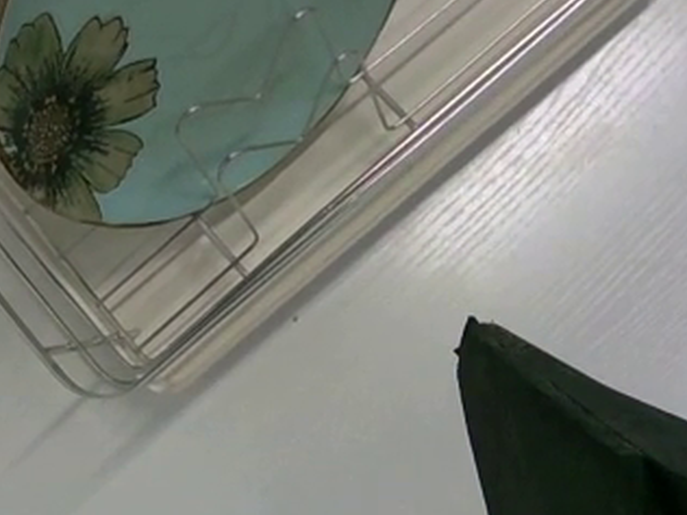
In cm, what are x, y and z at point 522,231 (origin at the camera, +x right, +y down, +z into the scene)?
(9.3, -1.4, 46.1)

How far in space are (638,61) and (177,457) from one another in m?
0.325

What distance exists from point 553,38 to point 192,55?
0.668 ft

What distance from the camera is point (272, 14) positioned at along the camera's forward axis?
354 mm

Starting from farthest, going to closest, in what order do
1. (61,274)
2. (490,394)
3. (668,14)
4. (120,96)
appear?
(668,14) > (61,274) > (120,96) > (490,394)

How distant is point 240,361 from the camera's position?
0.448 meters

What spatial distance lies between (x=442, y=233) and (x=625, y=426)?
0.364m

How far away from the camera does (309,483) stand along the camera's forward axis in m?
0.439

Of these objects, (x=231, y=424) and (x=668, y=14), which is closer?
(x=231, y=424)

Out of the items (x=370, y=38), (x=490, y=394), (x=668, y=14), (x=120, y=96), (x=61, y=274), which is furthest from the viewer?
(x=668, y=14)

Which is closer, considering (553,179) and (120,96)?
(120,96)

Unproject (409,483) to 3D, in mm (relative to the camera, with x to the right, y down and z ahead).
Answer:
(32, 114, 439)

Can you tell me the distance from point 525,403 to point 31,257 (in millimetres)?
378

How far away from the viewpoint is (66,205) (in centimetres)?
34.4

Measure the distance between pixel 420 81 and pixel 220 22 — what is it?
146 mm

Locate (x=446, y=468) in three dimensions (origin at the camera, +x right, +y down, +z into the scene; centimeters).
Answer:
(5.1, 10.6, 44.1)

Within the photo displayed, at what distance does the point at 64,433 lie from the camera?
440 millimetres

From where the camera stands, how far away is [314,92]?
402 millimetres

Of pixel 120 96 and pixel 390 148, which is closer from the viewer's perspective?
pixel 120 96

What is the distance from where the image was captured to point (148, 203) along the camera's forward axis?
0.379 meters

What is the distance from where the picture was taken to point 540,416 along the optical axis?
4.40 inches

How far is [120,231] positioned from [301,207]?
0.308 feet

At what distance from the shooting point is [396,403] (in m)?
0.446
